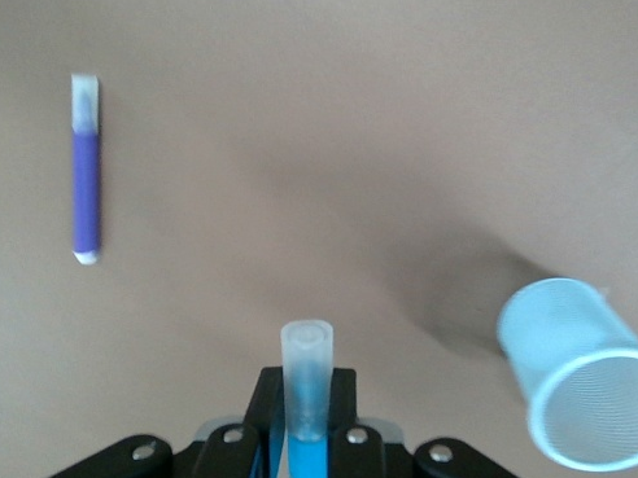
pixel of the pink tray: Not found
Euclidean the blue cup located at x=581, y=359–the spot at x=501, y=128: 15 centimeters
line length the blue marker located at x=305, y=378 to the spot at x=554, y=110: 27 centimeters
